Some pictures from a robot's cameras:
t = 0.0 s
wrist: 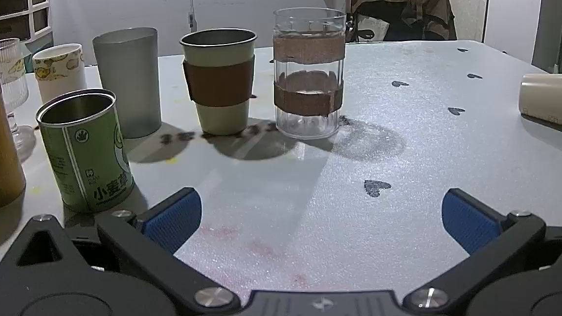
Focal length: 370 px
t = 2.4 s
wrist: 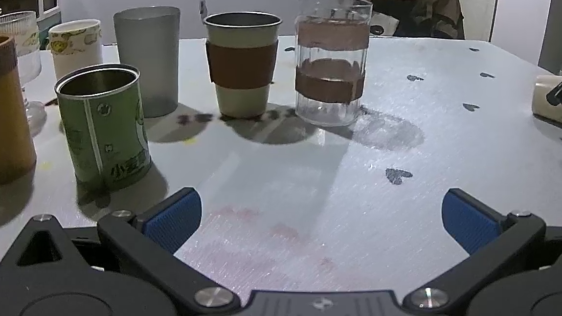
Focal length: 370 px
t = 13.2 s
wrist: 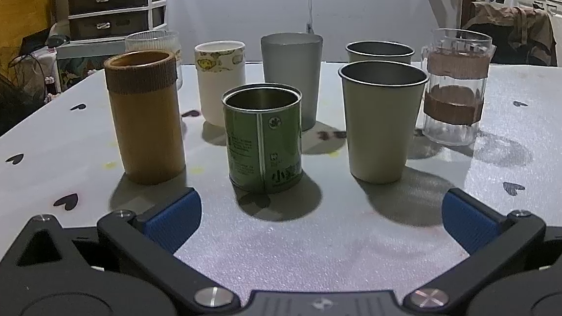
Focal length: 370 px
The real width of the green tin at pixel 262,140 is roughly 6.9 cm.
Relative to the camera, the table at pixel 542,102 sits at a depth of 56.4 cm.
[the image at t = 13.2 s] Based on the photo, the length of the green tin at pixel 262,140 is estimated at 10.9 cm.
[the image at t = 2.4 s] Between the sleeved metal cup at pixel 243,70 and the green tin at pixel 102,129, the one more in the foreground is the green tin.
